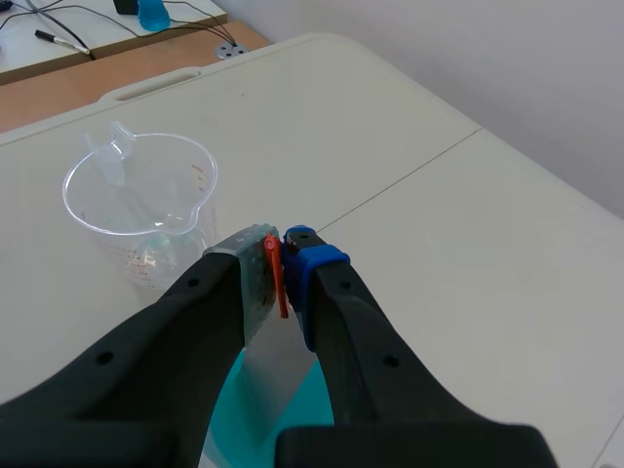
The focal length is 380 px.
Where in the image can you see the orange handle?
(275,281)

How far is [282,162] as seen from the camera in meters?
0.39

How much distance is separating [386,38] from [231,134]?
409 mm

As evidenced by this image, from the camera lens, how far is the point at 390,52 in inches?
26.38

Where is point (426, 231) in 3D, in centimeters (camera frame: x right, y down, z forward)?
(10.0, 0.0, 35.1)

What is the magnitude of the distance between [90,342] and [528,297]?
1.123 feet

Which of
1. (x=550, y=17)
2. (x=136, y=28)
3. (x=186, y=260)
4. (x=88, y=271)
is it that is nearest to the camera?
(x=186, y=260)

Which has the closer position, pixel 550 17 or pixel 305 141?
pixel 305 141

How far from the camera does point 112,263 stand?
0.30 meters

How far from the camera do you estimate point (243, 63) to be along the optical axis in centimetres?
47.5

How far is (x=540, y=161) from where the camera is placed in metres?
0.56

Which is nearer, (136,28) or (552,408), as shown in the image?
(552,408)

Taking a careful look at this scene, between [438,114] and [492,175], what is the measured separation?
10.6 cm

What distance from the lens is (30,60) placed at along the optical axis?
76.5 centimetres

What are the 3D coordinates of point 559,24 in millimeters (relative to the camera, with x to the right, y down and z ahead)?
(295, -253, 459)

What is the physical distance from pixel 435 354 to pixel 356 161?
205 millimetres

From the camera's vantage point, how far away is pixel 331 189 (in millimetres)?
370

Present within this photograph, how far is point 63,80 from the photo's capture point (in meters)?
0.76
